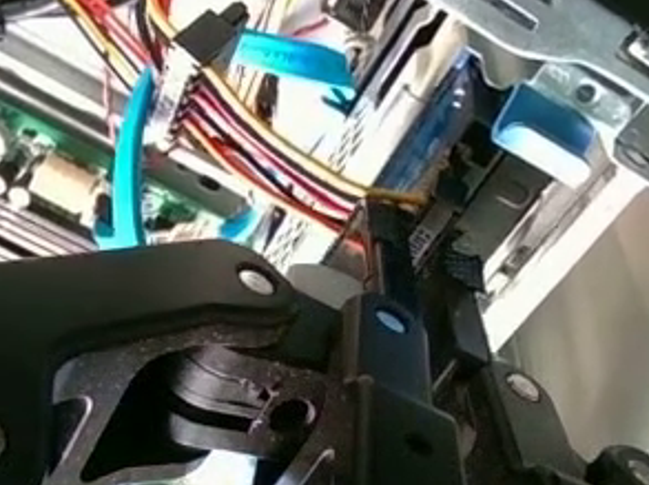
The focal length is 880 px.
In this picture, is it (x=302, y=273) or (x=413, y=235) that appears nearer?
(x=302, y=273)

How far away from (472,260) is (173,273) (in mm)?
71

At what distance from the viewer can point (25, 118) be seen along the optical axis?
31.5 centimetres

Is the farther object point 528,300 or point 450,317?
point 528,300

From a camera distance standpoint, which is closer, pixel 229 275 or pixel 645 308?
pixel 229 275

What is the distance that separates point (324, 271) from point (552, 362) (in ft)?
0.55

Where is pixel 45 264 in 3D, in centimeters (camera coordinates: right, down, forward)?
(-3.1, 0.3, 9.8)

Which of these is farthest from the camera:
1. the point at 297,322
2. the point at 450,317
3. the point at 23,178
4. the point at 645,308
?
the point at 23,178

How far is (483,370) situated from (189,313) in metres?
0.05

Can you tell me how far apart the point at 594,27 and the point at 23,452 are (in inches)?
3.83

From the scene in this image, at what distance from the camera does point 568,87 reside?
0.471ft

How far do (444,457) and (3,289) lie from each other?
49 mm

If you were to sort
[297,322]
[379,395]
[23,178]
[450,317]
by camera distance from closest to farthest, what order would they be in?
[379,395] < [297,322] < [450,317] < [23,178]

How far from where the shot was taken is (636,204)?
0.28 meters

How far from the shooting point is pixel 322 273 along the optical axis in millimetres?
132

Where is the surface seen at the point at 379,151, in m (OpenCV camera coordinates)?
(0.010, -0.017, 0.165)

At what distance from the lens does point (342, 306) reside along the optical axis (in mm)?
124

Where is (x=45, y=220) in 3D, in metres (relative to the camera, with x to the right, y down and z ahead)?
(-0.103, -0.008, 0.327)

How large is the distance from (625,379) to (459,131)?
0.12 m

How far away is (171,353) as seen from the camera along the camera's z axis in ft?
0.35

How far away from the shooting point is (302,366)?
0.11 m

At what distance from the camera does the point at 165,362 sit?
0.11m

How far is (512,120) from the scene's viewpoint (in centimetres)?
14.5
